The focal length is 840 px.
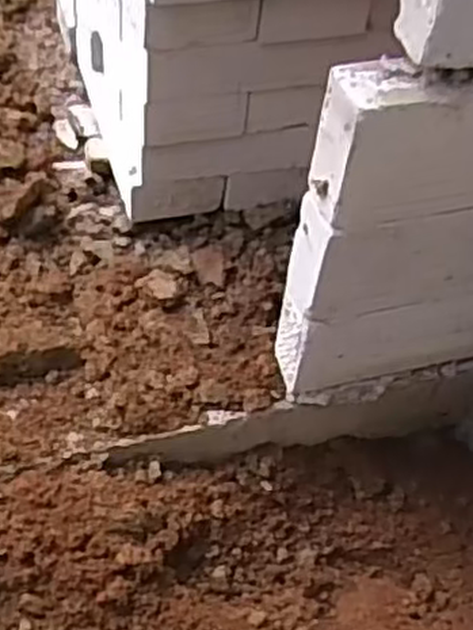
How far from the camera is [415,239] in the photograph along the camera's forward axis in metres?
1.19

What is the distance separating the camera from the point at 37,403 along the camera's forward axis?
4.372 feet

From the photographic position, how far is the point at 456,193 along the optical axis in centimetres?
113.1

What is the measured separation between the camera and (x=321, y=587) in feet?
4.53

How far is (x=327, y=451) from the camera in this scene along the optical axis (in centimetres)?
148.4

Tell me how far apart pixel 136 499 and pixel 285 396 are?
0.30 metres

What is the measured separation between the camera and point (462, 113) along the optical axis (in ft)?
3.36

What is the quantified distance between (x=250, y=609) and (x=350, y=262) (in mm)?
568

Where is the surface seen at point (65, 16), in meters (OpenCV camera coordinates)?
(-0.360, -0.623, 1.802)

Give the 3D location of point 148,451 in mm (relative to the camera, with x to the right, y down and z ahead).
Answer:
(-144, 224, 1355)

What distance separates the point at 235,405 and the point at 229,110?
49.6 cm

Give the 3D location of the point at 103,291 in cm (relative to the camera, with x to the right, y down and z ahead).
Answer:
(-23.4, -3.8, 147.9)

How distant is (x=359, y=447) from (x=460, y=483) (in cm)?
19.6

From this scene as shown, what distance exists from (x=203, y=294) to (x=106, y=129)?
0.40 meters

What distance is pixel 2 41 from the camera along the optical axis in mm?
1813

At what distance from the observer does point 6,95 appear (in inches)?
67.89

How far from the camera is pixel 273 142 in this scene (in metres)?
1.50

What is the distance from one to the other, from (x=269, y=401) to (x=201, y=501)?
19.5 cm
